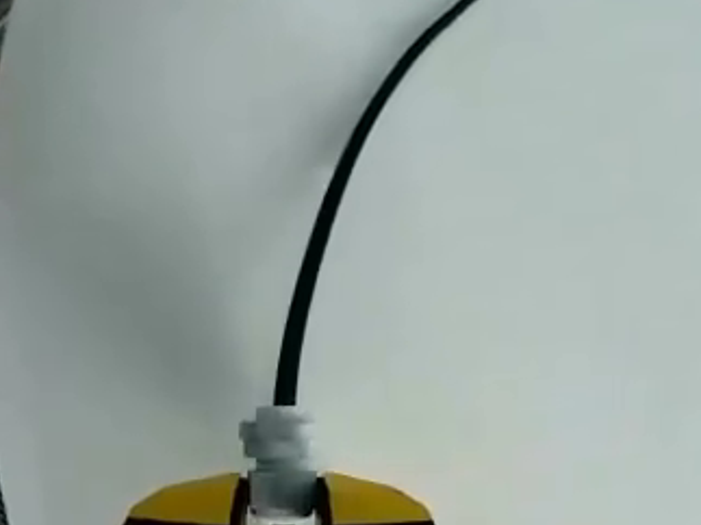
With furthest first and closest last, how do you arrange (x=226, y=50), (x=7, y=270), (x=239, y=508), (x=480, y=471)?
(x=226, y=50)
(x=7, y=270)
(x=480, y=471)
(x=239, y=508)

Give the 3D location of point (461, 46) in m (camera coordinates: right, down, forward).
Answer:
(0.060, -0.109, 0.214)

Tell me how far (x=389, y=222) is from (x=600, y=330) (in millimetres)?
90

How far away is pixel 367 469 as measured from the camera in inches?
5.34

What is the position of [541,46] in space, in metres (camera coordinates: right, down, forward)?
(0.107, -0.113, 0.213)

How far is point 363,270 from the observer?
0.539 ft

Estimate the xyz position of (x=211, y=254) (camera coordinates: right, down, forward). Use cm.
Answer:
(-5.2, -0.3, 16.9)

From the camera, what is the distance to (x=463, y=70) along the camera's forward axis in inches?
8.10

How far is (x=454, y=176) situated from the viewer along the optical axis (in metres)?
0.18

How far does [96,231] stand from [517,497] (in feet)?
0.64

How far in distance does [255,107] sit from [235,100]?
0.037ft

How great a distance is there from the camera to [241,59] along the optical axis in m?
0.22

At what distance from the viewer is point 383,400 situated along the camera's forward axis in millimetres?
145

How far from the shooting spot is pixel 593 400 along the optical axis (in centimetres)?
14.1

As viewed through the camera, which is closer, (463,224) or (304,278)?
(304,278)

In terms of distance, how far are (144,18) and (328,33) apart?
0.13 meters

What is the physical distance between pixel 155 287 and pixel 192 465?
0.227 feet

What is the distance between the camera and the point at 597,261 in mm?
162

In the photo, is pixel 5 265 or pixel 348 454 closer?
pixel 348 454

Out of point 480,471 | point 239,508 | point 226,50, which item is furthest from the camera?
point 226,50

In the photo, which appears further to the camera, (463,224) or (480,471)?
(463,224)

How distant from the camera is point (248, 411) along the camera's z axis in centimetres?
14.4

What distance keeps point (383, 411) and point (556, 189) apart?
0.367 feet
